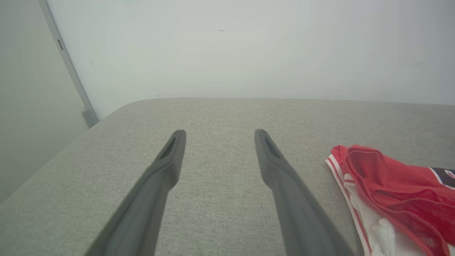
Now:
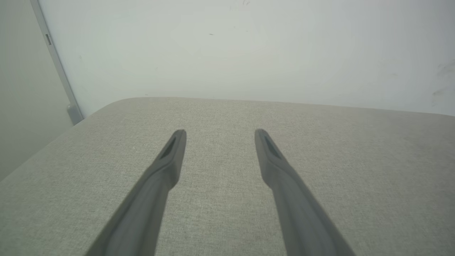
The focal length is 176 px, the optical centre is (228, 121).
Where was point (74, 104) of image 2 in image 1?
[89, 107]
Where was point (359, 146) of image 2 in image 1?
[389, 147]
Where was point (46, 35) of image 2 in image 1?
[58, 40]
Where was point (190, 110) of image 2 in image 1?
[202, 111]
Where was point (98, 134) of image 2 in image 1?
[109, 139]
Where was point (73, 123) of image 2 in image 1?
[88, 126]
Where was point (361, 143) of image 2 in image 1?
[391, 143]
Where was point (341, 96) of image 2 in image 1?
[362, 90]
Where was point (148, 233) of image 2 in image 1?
on the gripper
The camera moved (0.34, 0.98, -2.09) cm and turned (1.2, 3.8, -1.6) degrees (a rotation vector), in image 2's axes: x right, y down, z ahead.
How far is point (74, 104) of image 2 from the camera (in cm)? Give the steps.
Match in image 1: (89, 107)
Lens distortion: too large to triangulate
Depth ≈ 75.8 cm
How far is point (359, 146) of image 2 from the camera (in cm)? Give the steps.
Match in image 1: (389, 147)
Lens distortion: small
Without the rotation = (389, 147) rotated by (-1.2, -3.8, 1.6) degrees = (368, 153)
Disparity in x = 368 − 359 = 9 px, too small to triangulate
Depth ≈ 31.4 cm
